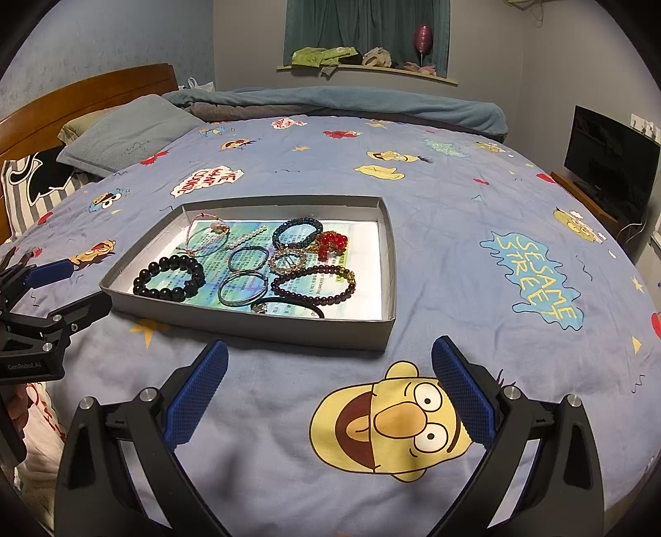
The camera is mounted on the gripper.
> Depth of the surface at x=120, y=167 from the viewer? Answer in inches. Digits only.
23.1
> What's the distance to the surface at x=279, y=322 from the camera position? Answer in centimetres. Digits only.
16.3
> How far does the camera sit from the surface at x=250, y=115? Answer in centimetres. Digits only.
103.7
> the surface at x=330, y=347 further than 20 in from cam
No.
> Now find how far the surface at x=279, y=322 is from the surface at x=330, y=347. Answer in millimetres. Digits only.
42
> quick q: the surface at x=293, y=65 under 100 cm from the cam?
No.
